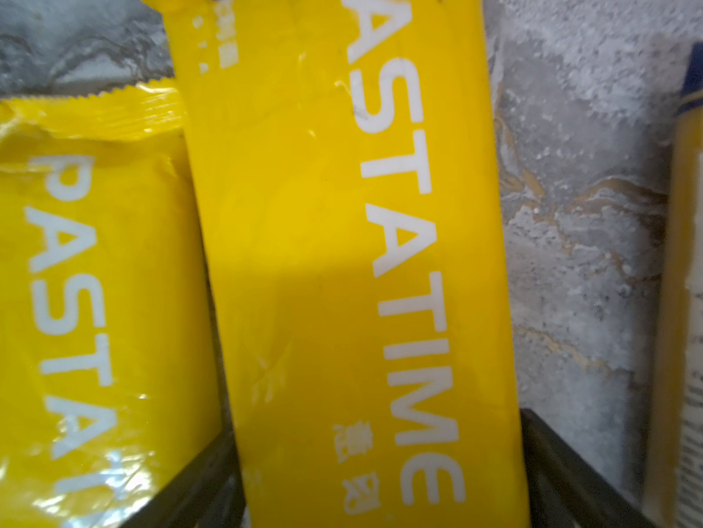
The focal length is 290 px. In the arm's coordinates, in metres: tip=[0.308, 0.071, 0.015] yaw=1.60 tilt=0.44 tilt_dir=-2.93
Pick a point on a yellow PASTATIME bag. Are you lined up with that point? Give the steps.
Yellow PASTATIME bag: at (101, 404)
Going straight down, the gripper lands at: (380, 427)
Error right in the image ≈ -0.073 m
Error up in the image ≈ 0.015 m
Image right, in the arm's axes = (cos(yaw), sin(yaw)) = (cos(1.60), sin(1.60)) = (-0.029, 1.000)
Image up, in the arm's axes = (-sin(yaw), cos(yaw)) = (-1.000, -0.029)
Move = error right × image right + error up × image up = -0.073 × (-0.029, 1.000) + 0.015 × (-1.000, -0.029) = (-0.013, -0.073) m
Target = tip + move = (0.308, 0.071) + (-0.013, -0.073) = (0.295, -0.002) m
Distance to move = √((-0.013)² + (-0.073)²) = 0.074 m
Lined up (within 0.02 m)? 0.074 ≥ 0.02, so no
